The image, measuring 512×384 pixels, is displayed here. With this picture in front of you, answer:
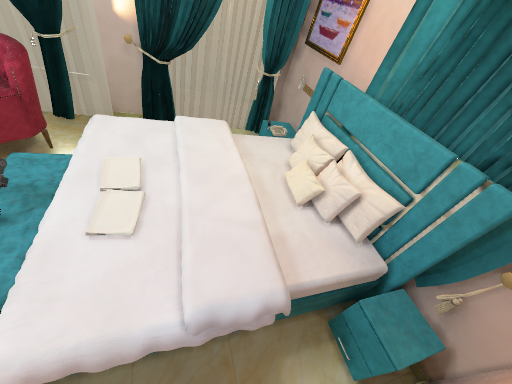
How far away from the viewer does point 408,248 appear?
5.043 ft

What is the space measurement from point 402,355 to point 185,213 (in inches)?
60.08

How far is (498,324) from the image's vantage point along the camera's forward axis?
4.054ft

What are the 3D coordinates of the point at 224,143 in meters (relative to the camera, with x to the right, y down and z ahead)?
(-0.291, -0.448, 2.015)

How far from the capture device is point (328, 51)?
8.055ft

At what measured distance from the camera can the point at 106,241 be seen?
1.150m

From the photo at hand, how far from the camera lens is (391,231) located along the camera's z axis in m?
1.649

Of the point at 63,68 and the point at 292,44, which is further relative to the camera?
the point at 292,44

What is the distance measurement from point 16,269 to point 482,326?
2.619 metres

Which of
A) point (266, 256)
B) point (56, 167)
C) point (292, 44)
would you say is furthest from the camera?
point (292, 44)

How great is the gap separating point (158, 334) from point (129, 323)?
13.1 centimetres

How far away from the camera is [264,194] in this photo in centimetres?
186.5

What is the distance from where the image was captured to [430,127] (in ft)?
4.825

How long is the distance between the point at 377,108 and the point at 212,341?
6.964 feet

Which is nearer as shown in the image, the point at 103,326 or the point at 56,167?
the point at 103,326

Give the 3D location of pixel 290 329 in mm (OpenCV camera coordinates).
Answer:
(266, 1059, 1679)

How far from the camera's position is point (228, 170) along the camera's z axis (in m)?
1.745

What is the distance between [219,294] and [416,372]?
175.0 cm

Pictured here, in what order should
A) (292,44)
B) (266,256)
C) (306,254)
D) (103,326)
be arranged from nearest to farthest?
(103,326) < (266,256) < (306,254) < (292,44)

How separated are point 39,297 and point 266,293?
38.72 inches

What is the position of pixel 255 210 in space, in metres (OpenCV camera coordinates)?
(-0.003, 0.127, 1.498)

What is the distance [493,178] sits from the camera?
121.1cm

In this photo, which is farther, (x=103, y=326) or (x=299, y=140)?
(x=299, y=140)
